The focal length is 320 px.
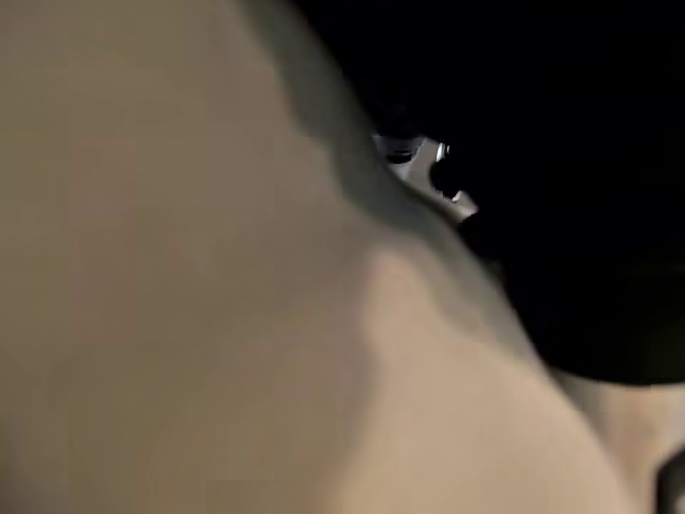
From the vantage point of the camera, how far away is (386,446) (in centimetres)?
6.3

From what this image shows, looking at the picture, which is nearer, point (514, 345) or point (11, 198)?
point (11, 198)

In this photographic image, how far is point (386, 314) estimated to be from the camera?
7.5 cm

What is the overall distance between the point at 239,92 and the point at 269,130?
0.039 ft

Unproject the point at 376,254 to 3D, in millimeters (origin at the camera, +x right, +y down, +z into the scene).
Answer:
(6, -3, 80)

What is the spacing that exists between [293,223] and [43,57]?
0.210 feet

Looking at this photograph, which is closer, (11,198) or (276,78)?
(11,198)

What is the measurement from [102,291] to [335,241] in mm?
48

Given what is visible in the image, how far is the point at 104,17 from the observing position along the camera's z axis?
75mm

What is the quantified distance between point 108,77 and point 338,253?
64mm

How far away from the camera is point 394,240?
0.083m

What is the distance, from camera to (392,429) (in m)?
0.065

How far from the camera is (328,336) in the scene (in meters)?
0.070

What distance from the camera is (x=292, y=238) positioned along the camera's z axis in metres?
0.074

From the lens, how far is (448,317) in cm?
8.3

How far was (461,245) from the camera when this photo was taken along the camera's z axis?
0.304 feet

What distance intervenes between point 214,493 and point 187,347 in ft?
0.083

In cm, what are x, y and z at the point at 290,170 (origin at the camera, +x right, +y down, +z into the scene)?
(-1.5, -2.3, 7.9)

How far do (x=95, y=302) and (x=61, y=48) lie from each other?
58 mm

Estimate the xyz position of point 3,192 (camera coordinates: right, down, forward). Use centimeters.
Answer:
(-6.6, -1.4, 6.1)
